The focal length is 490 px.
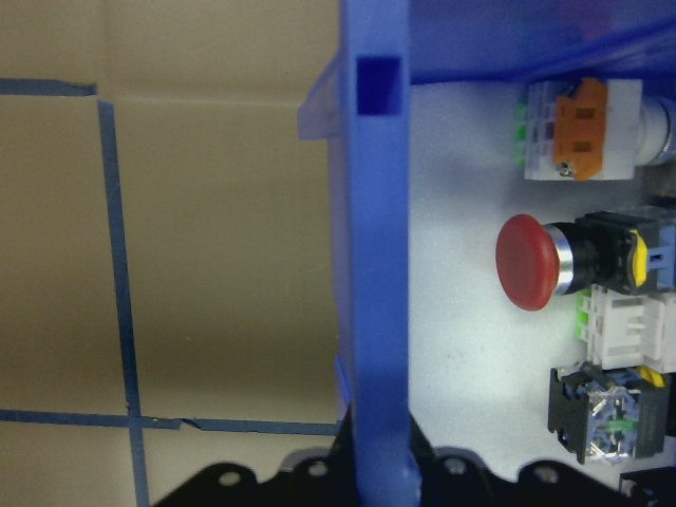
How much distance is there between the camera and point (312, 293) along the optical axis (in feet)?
1.118

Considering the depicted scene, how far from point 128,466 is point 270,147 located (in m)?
0.271

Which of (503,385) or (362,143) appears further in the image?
(503,385)

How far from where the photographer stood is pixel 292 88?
1.013 feet

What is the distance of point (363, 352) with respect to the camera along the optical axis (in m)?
0.099

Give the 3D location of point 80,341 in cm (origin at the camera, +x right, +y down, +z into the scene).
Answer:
(-19.1, 6.5, 35.6)

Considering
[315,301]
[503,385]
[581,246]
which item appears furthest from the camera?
[315,301]

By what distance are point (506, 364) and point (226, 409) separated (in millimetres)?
206

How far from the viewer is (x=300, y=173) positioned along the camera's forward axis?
1.054 ft

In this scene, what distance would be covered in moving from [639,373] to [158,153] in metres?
0.316

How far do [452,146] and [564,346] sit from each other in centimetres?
13.4

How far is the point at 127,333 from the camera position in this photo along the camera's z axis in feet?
1.160

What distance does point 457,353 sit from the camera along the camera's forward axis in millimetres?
283

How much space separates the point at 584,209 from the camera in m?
0.269

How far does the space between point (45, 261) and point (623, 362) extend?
1.222 feet

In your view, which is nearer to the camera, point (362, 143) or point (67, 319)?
point (362, 143)

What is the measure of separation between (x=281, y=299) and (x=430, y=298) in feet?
0.376

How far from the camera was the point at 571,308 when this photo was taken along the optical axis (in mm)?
278

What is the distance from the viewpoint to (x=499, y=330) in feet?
0.921

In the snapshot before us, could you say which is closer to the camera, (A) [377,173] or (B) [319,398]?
(A) [377,173]

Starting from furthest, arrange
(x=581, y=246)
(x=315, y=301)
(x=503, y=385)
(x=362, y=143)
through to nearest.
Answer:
(x=315, y=301)
(x=503, y=385)
(x=581, y=246)
(x=362, y=143)

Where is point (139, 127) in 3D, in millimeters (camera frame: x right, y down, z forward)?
(-132, -82, 318)

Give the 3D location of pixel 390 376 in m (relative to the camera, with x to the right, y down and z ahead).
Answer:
(0.010, 0.026, 0.101)
